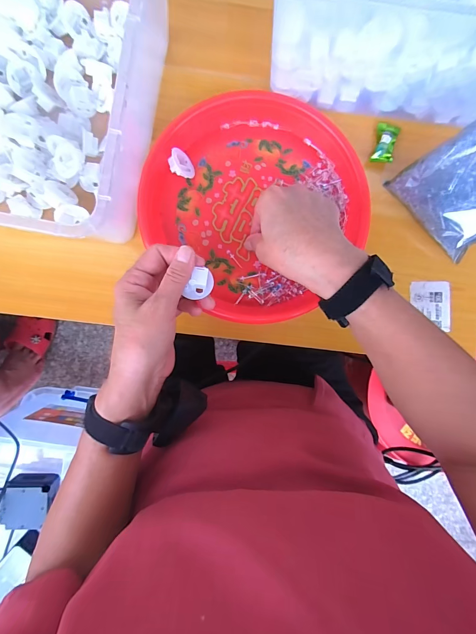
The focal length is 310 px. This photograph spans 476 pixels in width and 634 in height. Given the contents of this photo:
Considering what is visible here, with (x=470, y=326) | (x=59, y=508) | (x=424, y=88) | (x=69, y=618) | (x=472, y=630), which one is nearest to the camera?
(x=472, y=630)

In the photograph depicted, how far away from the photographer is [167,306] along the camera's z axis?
0.796 ft

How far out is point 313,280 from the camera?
0.237 m

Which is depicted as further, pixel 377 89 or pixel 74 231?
pixel 377 89

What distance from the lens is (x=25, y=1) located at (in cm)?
30.2

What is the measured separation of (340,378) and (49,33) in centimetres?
54.8

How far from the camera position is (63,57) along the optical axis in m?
0.314

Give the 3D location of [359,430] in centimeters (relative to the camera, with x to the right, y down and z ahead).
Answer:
(15.0, 14.1, 37.9)

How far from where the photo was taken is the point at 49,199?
31.9 centimetres

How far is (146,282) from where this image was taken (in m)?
0.262

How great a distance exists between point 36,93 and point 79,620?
44.6 cm

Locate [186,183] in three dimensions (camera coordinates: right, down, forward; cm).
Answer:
(-5.7, -15.0, 34.2)

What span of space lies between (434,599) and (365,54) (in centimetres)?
40.1

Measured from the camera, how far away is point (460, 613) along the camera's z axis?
158 millimetres

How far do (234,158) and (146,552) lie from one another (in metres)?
0.372

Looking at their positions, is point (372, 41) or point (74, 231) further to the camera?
point (372, 41)

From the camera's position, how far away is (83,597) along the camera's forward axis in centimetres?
19.3

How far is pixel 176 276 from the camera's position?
251mm

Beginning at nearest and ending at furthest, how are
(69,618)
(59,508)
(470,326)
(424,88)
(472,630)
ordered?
(472,630) → (69,618) → (59,508) → (424,88) → (470,326)

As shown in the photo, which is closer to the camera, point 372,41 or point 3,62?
point 372,41

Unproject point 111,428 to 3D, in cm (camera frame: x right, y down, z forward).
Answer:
(-10.2, 9.0, 24.6)

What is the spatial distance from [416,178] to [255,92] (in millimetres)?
196

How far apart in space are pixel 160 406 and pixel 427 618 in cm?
22.0
